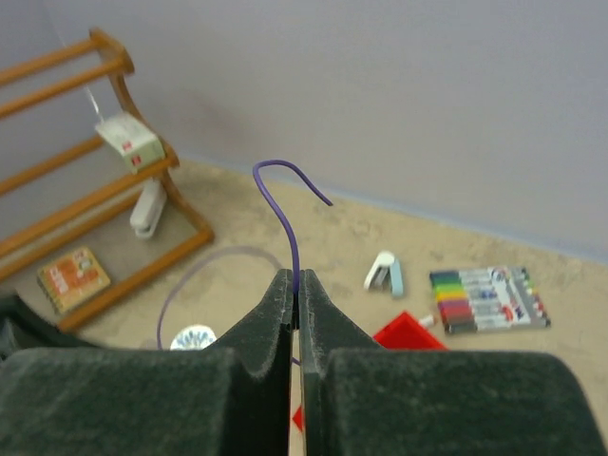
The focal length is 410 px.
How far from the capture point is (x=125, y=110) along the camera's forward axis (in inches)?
24.87

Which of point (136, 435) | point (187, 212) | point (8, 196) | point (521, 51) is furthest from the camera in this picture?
point (187, 212)

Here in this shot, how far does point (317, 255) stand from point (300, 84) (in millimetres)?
263

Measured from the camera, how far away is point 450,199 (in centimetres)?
65.8

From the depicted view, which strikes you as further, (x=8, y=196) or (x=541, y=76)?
(x=8, y=196)

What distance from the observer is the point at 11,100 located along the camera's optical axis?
46.6 centimetres

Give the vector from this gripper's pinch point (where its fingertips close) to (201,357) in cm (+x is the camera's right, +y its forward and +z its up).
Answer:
(-0.5, -11.5, 0.7)

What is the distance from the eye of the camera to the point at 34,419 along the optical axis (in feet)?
0.101

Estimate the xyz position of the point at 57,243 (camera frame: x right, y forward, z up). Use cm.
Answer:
(-41.4, 68.4, -2.6)

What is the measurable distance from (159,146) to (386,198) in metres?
0.375

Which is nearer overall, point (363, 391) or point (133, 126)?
point (363, 391)

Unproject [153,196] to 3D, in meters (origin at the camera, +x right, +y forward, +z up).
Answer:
(-0.256, 0.698, 0.054)

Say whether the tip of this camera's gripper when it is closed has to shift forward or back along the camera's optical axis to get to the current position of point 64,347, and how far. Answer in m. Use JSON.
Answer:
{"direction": "forward", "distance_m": 0.115}

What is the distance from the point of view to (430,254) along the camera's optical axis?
64.8cm

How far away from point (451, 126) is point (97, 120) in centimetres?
60.5

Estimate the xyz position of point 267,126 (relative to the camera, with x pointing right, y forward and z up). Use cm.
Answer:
(-6.3, 70.7, 17.3)

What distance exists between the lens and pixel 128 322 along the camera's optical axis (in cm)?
60.1

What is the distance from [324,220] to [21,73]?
18.76 inches

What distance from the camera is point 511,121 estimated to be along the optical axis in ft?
1.734

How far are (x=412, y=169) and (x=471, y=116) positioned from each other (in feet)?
0.418

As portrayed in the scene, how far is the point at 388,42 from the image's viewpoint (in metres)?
0.522

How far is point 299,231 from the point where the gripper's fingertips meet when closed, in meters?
0.550

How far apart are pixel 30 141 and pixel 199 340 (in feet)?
1.549

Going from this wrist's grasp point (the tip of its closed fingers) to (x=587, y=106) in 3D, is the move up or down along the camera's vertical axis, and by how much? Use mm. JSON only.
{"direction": "up", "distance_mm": 158}

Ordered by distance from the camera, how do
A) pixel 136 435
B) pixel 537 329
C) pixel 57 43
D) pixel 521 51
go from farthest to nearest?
pixel 57 43 > pixel 537 329 > pixel 521 51 > pixel 136 435

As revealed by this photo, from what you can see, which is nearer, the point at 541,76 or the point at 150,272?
the point at 541,76

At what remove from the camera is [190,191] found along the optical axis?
78.4 centimetres
